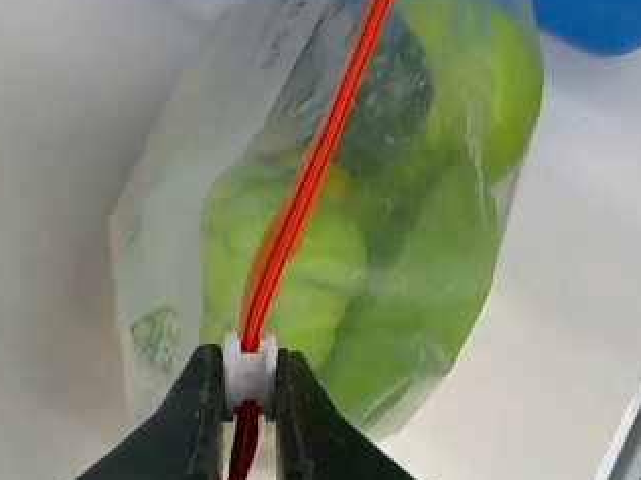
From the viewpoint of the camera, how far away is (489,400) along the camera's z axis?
1.360ft

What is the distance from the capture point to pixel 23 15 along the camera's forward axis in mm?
400

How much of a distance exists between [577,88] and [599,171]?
0.053 metres

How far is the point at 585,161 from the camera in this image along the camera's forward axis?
1.552 feet

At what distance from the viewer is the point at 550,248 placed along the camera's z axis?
45.0cm

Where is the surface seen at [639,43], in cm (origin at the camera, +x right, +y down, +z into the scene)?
(18.1, -11.2, 46.6)

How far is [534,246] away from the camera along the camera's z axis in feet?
1.469

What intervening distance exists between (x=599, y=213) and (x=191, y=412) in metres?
0.402

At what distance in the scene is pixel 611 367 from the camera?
17.37 inches

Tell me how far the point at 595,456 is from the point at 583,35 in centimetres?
24.0

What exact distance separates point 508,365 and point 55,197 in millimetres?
248

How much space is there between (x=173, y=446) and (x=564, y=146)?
0.417 m

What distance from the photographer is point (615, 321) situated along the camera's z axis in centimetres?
45.0

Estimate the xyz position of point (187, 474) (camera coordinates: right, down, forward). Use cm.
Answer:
(-1.5, 2.6, 8.7)

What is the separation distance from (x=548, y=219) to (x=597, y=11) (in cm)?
11.6

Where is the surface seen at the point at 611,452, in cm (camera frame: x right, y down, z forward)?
(15.5, 11.4, 42.7)

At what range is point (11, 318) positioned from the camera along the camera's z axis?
358 mm

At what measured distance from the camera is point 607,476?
1.386 ft
